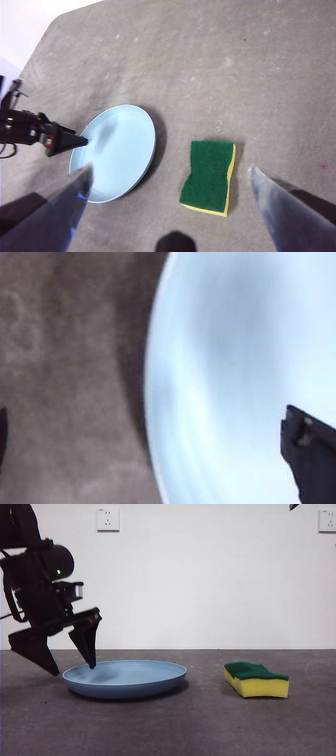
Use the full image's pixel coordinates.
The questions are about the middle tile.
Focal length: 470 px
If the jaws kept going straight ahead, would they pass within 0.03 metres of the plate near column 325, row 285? No
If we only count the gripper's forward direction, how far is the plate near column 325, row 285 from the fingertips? 5.2 centimetres
